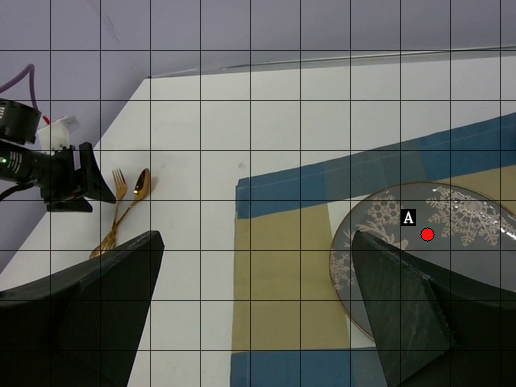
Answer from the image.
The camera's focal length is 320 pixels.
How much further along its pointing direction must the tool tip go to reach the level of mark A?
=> 13.0 centimeters
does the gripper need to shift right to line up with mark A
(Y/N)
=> Y
